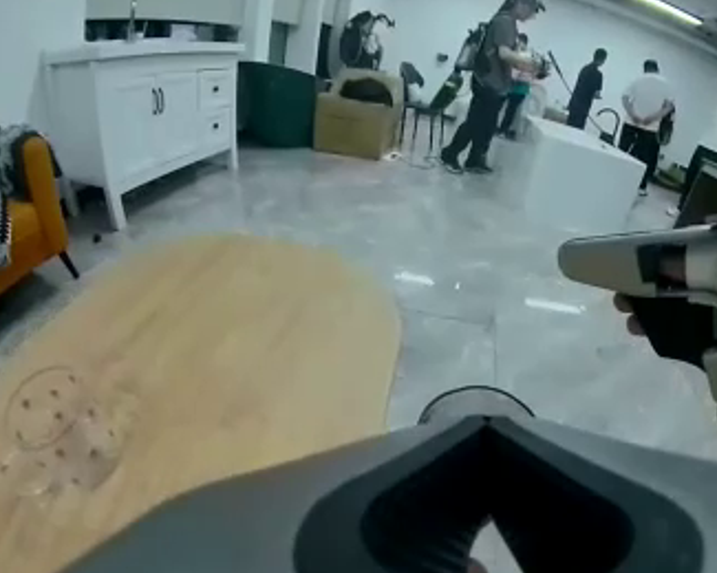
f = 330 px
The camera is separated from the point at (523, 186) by 2.03m.
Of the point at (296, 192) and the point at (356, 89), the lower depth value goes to the point at (296, 192).
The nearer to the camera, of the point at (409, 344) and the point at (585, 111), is the point at (409, 344).
